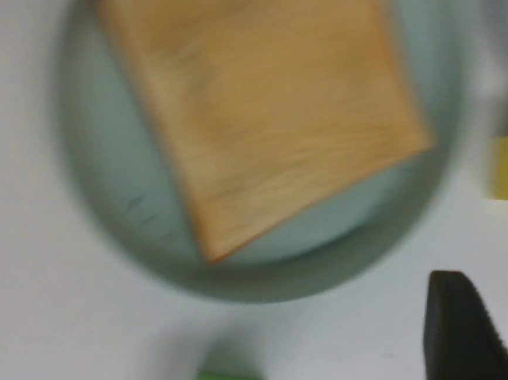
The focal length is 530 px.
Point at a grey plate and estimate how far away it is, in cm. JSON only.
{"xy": [327, 244], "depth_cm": 26.4}
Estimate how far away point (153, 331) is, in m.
0.241
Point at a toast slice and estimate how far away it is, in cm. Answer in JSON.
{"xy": [252, 41], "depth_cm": 22.8}
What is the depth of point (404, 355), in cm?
28.3
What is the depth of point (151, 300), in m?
0.240
